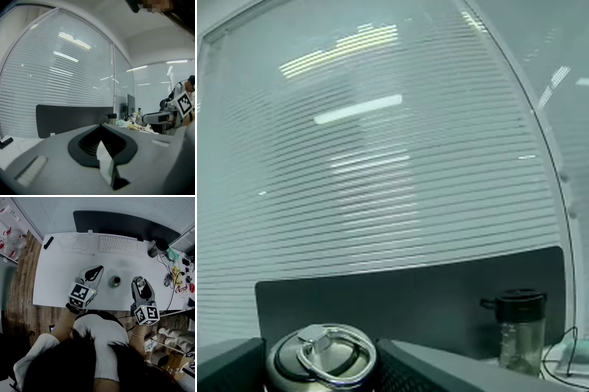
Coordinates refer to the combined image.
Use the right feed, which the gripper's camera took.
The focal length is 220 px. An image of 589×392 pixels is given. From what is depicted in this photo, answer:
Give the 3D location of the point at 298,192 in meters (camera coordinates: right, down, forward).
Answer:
(-0.258, -0.016, 0.567)

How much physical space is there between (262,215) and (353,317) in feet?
1.284

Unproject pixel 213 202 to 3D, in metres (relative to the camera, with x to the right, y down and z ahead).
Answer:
(-0.598, 0.001, 0.573)

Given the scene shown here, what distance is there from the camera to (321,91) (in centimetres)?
64.5

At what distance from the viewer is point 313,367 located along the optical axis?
0.073m

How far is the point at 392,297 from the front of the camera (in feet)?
1.494

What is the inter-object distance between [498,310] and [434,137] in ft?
1.380

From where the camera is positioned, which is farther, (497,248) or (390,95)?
(390,95)

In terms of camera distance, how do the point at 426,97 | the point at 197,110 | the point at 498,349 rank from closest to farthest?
the point at 498,349 → the point at 426,97 → the point at 197,110

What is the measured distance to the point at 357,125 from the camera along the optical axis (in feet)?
1.988

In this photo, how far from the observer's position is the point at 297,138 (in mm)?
610

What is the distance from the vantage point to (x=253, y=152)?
610mm

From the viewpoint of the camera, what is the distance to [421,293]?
1.498 ft

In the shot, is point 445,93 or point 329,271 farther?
point 445,93

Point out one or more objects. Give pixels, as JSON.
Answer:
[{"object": "lid", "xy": [303, 356]}]

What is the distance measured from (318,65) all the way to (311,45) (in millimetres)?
127

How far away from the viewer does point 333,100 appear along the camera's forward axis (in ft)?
2.076

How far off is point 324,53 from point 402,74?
0.951ft
